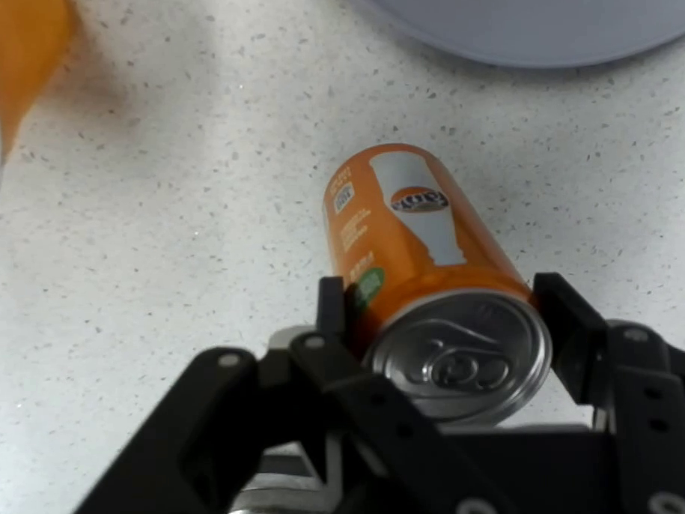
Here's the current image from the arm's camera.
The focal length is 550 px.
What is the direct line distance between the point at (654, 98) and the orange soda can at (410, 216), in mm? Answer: 164
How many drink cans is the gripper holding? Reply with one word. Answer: One
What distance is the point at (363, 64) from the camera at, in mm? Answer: 226
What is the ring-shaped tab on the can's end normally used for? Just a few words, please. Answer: Opening the can
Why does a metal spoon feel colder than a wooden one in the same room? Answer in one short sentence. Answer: Metal conducts heat away from your hand faster than wood does.
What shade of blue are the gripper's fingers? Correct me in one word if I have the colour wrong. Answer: Black
